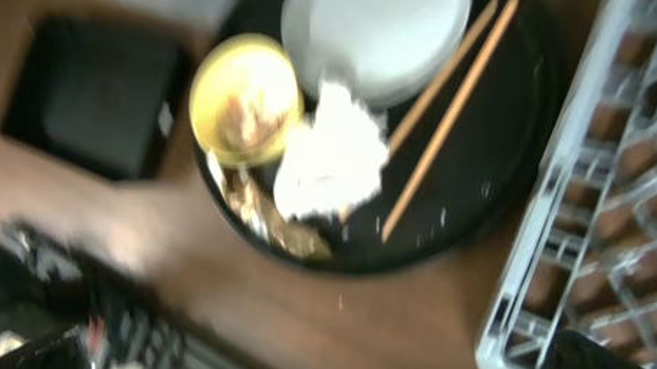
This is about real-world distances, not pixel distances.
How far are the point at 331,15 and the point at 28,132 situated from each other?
0.461 m

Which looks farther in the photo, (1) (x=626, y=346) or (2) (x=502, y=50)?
(2) (x=502, y=50)

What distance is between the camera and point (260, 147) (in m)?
0.463

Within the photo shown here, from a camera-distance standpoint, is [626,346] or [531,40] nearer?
[626,346]

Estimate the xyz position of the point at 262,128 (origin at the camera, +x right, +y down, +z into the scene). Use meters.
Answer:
(-0.068, -0.058, 0.476)

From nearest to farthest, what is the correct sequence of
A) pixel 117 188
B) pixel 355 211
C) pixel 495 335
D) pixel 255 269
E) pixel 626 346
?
pixel 495 335 → pixel 626 346 → pixel 355 211 → pixel 255 269 → pixel 117 188

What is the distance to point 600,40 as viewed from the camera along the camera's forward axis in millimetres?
298

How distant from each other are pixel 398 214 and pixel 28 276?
0.353m

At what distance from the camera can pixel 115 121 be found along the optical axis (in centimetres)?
58.0

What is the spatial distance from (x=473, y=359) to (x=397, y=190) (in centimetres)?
15.7

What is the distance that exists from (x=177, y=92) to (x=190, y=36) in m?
0.076

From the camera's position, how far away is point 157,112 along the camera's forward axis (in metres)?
0.521

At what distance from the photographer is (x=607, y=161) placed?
36.3 cm

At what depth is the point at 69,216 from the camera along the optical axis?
23.27 inches

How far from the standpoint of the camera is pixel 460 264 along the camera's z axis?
40.6 centimetres

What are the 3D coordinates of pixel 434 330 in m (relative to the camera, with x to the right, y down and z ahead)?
(0.091, 0.126, 0.406)

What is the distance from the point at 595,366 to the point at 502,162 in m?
0.343

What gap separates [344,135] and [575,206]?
19.6 centimetres

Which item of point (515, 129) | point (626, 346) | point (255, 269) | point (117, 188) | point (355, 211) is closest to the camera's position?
point (626, 346)

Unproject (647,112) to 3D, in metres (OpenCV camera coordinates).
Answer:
(0.241, -0.055, 0.360)

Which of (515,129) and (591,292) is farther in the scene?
(515,129)

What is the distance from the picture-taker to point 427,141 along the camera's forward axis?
42.9cm

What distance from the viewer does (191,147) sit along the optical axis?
0.535 m
